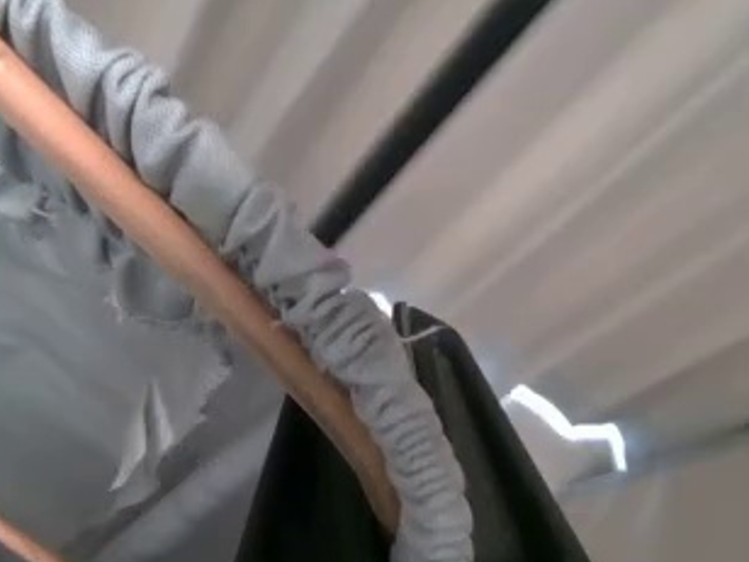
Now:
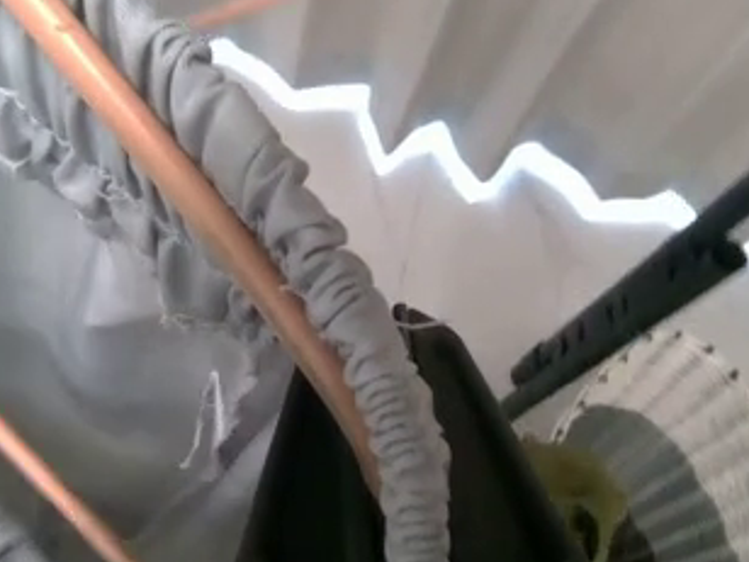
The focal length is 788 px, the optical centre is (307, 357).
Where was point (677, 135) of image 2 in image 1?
[379, 248]
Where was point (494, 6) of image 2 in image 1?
[218, 92]
